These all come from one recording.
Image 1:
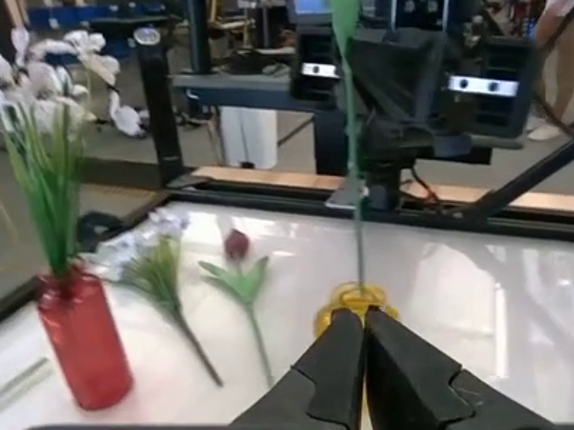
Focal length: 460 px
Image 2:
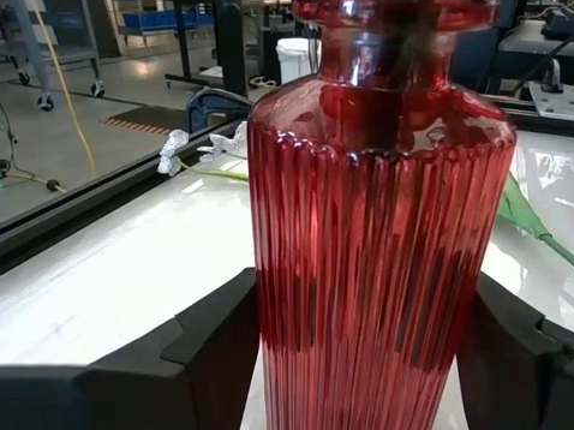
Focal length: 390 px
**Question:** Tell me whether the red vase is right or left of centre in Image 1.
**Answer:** left

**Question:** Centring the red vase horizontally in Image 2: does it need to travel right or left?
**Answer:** left

